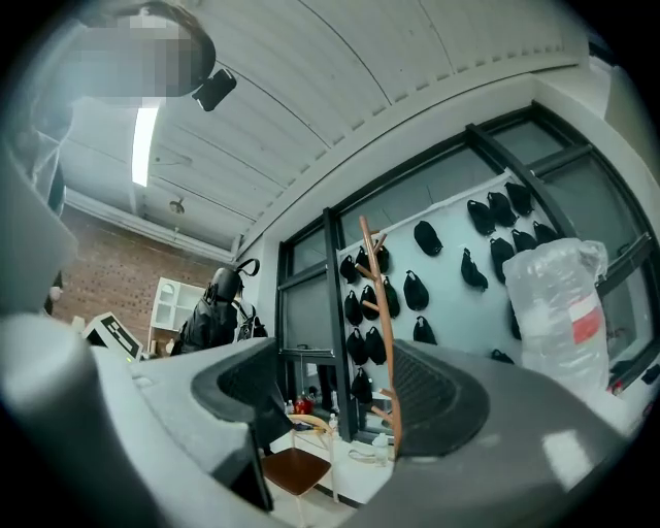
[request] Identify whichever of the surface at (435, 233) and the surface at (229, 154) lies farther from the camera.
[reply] surface at (229, 154)
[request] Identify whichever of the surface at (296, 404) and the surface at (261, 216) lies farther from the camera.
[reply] surface at (261, 216)
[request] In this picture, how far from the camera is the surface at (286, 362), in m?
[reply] 1.62
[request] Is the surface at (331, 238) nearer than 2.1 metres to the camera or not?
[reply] yes
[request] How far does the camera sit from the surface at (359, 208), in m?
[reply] 1.63
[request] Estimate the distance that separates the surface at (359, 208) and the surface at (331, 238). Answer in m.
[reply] 0.47
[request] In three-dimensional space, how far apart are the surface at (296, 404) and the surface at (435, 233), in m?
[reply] 1.92
